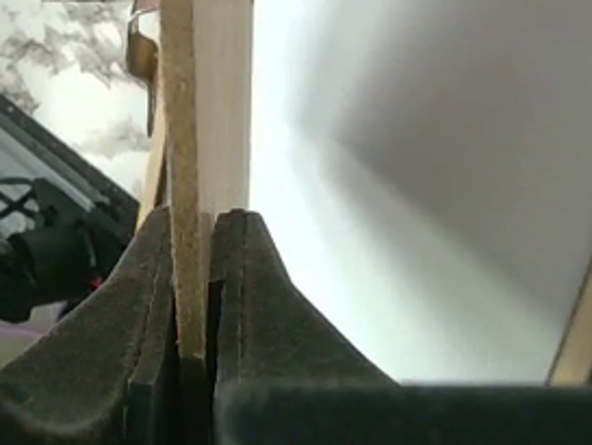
What's the distance between the point at <567, 131> and the point at <55, 272>? Measure in inches.
approx. 16.8 inches

What's the distance between the point at <116, 333> and the point at <582, 278>? Measure in inches.
approx. 13.8 inches

What's the distance between the point at <239, 409> and the point at <558, 200>? Measure in inches.
approx. 15.5 inches

Looking at this photo, is the point at <116, 333> farther from the camera than the point at <582, 278>? Write 1 for yes and 0 for no.
0

The point at <558, 200> or the point at <239, 409>: which one is farther away from the camera?
the point at <558, 200>

If I'm looking through this camera, how far away is the point at <131, 150>? Measure in inches.
approx. 25.9 inches

In this image, is the point at <55, 272> over 20 inches away from the camera? Write 1 for yes and 0 for no.
1

Tell me the distance between the camera and the point at <567, 131>. Measure in inches.
approx. 15.7 inches

